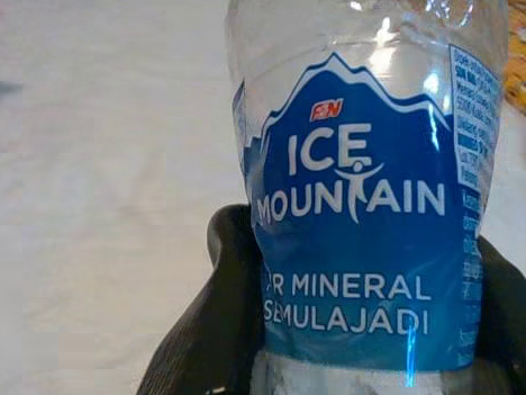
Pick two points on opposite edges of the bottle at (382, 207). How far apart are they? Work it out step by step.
Actual size: about 3.7 cm
Opposite edges: (251, 207), (483, 207)
Size in pixels = 483 - 251 = 232 px
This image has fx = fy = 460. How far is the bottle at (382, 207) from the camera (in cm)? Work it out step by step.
Depth = focal length * actual size / size in pixels = 460 * 3.7 / 232 = 7.3 cm
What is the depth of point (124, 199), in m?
0.354
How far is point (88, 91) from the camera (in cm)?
48.5
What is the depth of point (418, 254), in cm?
6.3
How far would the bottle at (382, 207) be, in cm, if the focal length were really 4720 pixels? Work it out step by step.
Depth = focal length * actual size / size in pixels = 4720 * 3.7 / 232 = 75.3 cm
